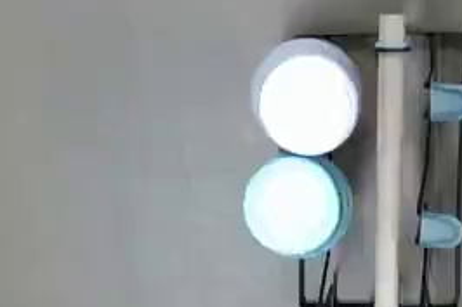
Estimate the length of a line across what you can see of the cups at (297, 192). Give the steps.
True span ≈ 5.9 cm
Edge pixels: (297, 156), (297, 257)
Span in the image = 257 - 156 = 101 px
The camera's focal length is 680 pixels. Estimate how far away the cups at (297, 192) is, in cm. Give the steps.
Depth = focal length * true span / span in the image = 680 * 5.9 / 101 = 39.7 cm
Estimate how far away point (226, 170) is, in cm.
55.6
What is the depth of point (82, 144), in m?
0.560
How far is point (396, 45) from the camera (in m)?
0.351
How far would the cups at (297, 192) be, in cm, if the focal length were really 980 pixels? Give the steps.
Depth = focal length * true span / span in the image = 980 * 5.9 / 101 = 57.2 cm
